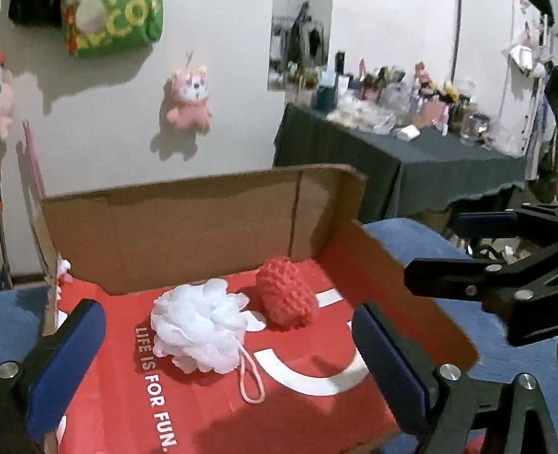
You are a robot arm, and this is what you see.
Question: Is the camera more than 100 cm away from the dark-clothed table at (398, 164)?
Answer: no

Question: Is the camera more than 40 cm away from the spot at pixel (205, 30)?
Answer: yes

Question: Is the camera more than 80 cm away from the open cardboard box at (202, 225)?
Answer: no

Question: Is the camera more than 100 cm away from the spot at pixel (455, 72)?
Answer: yes

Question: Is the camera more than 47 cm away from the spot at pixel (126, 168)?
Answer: yes

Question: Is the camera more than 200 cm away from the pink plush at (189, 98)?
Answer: no

